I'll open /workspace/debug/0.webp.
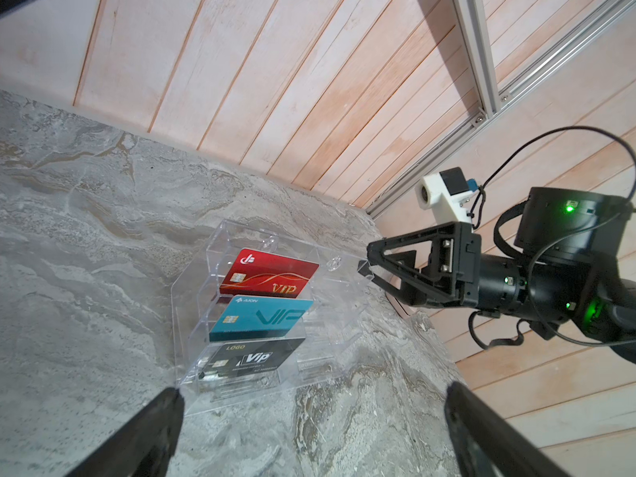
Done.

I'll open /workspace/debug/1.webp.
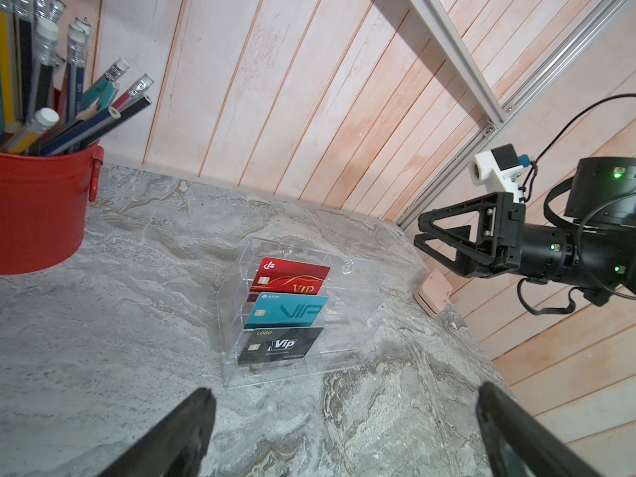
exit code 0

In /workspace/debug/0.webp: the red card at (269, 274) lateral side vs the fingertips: left
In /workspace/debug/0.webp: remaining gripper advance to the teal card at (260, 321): 10.8 centimeters
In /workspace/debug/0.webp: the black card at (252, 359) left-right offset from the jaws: 5.1 centimeters left
